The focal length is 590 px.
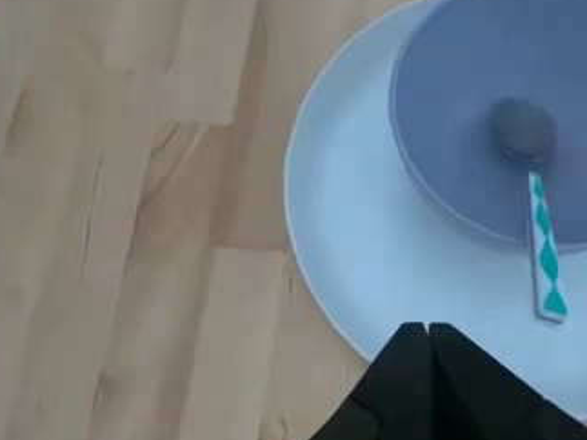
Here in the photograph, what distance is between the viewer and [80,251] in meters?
0.364

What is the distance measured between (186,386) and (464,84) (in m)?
0.226

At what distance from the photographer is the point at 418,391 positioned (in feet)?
0.243

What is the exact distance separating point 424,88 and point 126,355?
0.712 ft

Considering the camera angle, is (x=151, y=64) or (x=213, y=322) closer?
(x=213, y=322)

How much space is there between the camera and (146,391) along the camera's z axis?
1.084ft

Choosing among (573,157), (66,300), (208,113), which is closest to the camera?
(573,157)

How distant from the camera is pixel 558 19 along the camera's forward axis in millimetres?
303

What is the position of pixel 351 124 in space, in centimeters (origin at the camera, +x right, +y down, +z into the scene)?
(3.6, -5.7, 35.7)

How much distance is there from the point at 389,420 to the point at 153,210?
315 mm

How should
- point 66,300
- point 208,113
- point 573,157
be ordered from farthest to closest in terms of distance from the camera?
point 208,113
point 66,300
point 573,157

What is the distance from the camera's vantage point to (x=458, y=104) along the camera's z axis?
0.326 meters

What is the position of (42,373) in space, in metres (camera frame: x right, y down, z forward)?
(-0.136, 0.085, 0.342)

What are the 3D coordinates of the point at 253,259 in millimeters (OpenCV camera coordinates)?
(-22, 23, 347)

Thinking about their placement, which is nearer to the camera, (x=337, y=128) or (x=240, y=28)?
(x=337, y=128)

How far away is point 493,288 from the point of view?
0.317 m

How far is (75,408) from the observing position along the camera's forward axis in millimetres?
333

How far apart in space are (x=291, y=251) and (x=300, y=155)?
5.6 centimetres

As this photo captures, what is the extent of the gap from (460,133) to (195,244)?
6.54 inches

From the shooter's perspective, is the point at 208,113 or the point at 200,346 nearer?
the point at 200,346

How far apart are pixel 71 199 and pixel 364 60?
0.638 feet

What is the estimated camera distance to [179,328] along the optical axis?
0.340m

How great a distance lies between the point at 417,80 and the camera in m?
0.299
